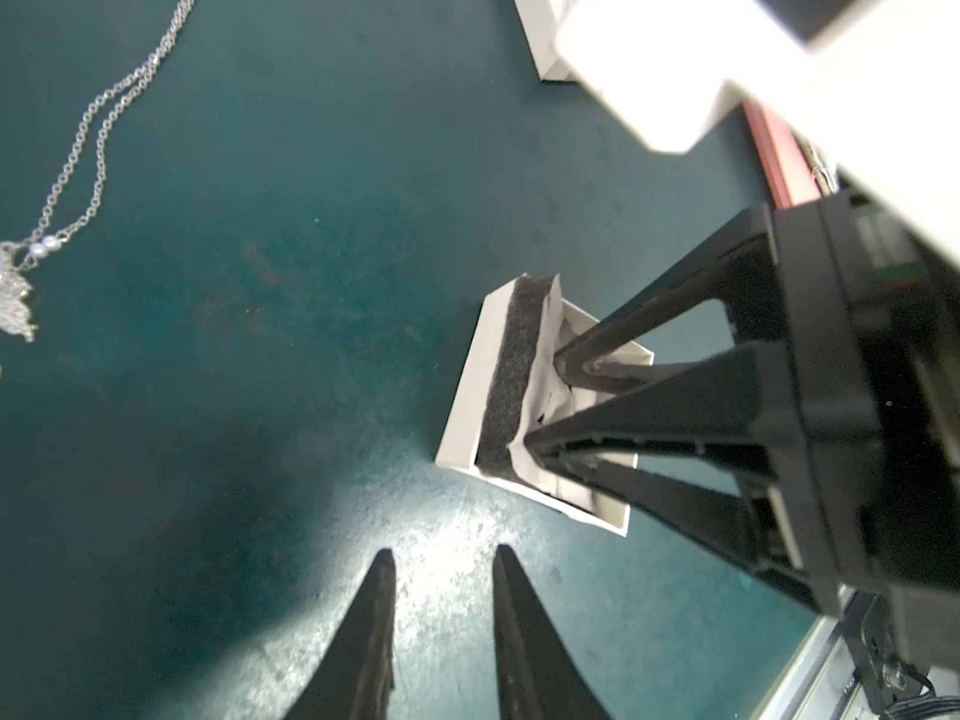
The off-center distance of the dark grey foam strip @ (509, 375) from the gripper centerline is 24 mm right.
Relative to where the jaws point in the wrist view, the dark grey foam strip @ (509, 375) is 11 mm up.
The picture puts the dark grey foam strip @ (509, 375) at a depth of 150 mm.
